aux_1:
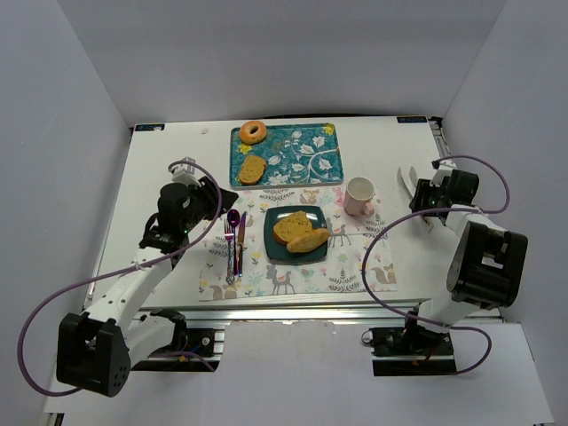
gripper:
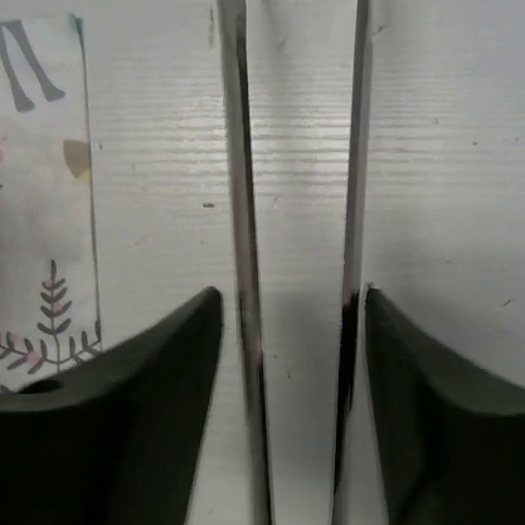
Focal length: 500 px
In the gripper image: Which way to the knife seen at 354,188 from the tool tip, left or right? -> Right for the knife seen at 354,188.
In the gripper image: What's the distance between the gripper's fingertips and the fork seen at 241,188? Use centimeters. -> About 6.4 cm.
